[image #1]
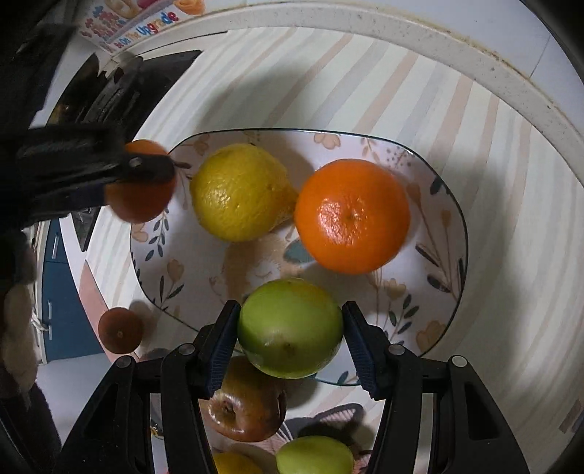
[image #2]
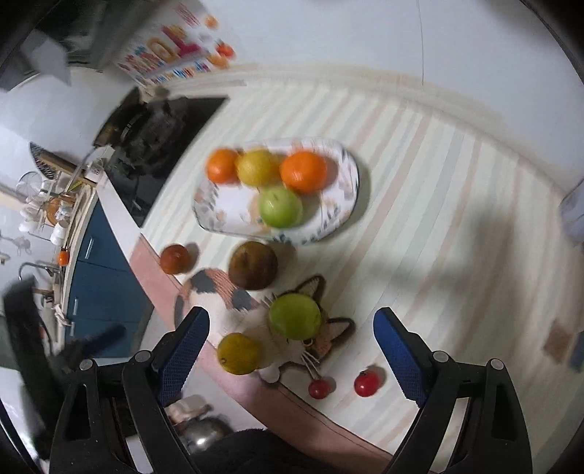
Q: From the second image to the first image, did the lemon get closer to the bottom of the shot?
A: No
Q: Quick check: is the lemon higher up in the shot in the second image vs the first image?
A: No
